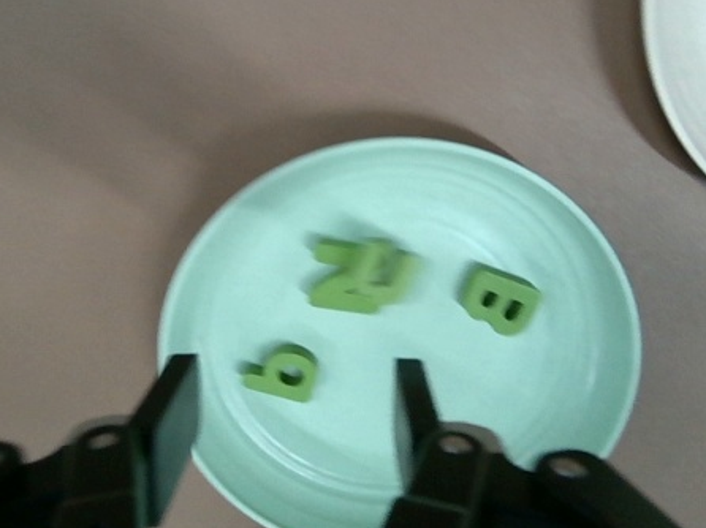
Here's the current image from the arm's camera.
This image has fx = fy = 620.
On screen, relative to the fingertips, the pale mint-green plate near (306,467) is lower.
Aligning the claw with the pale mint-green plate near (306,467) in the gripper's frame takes 0.3 centimetres to the left and 8.4 centimetres down.
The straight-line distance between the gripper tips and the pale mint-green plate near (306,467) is 14.1 centimetres.
